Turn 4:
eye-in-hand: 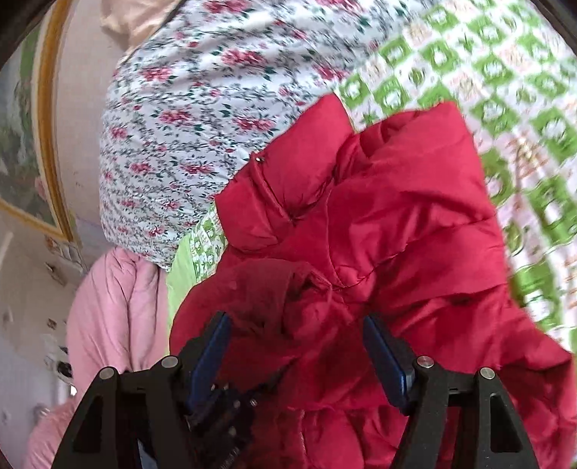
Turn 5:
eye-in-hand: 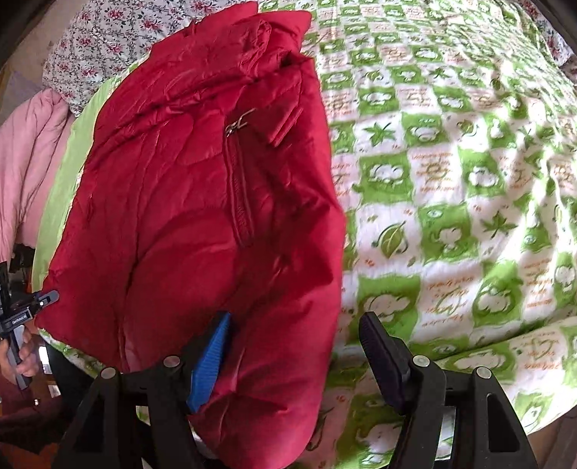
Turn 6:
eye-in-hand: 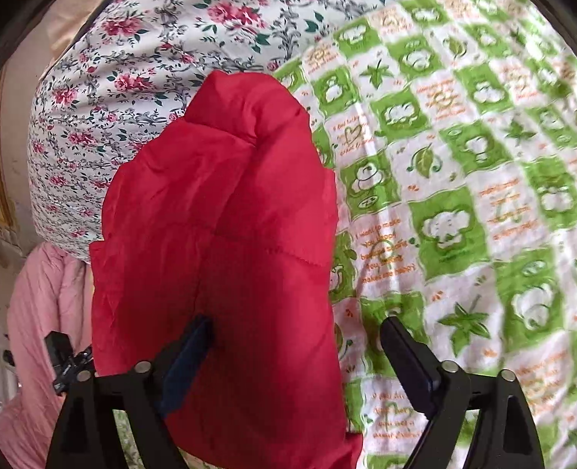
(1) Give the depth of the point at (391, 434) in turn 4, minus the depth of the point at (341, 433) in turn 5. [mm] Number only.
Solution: 22
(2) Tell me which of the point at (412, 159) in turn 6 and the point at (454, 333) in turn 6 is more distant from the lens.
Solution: point at (412, 159) in turn 6
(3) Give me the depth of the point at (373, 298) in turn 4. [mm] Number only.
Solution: 157
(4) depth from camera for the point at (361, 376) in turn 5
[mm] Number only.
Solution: 100
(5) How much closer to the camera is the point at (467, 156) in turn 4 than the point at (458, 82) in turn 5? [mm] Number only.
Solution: 57
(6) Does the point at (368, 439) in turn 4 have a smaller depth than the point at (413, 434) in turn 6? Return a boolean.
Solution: False
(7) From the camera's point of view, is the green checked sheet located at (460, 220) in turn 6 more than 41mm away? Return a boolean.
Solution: True
